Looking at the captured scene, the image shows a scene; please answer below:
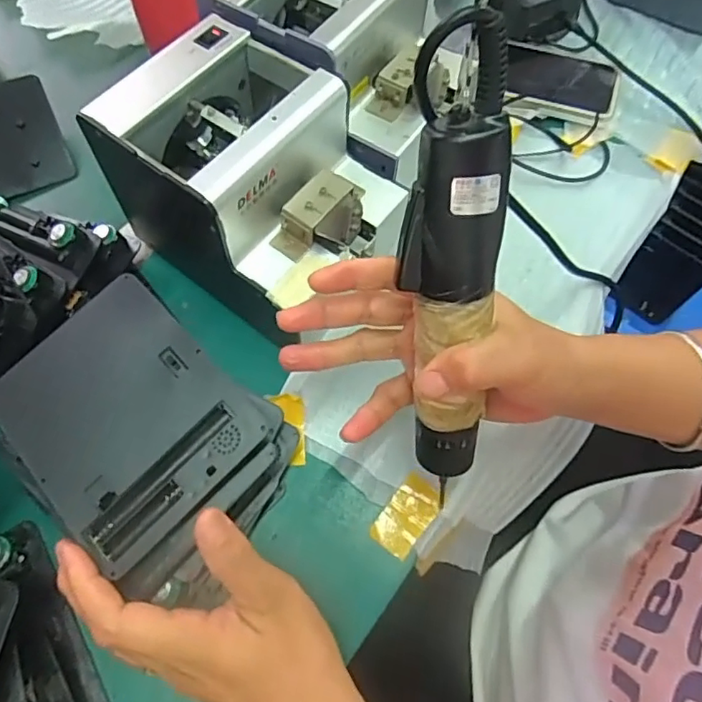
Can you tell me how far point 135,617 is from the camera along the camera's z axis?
0.273 metres

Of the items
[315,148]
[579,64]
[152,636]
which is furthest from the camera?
[579,64]

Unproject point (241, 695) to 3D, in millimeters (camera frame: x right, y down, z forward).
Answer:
(-53, 158, 279)

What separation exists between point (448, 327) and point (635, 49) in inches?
17.56

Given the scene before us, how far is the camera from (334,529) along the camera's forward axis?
1.247 feet

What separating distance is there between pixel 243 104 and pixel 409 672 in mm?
459

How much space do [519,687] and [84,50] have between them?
67.9 cm

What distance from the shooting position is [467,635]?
50.9 centimetres

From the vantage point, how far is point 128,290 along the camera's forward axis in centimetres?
32.8

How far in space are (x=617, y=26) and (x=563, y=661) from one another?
1.818 feet

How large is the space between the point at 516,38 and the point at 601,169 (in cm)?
16.7

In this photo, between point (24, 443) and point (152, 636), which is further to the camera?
point (24, 443)

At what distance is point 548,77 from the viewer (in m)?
0.538

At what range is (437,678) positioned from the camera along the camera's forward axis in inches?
19.23

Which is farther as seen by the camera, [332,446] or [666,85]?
[666,85]

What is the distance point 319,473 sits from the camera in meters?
0.390

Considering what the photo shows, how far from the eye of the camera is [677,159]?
48.9 centimetres

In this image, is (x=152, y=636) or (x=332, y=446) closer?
(x=152, y=636)

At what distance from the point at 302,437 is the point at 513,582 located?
0.741ft

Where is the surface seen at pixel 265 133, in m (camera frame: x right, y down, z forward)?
(-0.053, -0.132, 0.322)

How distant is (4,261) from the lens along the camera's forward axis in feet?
1.259

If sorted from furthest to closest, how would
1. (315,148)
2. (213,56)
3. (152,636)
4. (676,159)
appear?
1. (676,159)
2. (315,148)
3. (213,56)
4. (152,636)

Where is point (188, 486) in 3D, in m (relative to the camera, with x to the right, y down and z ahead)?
(-0.087, 0.069, 0.297)
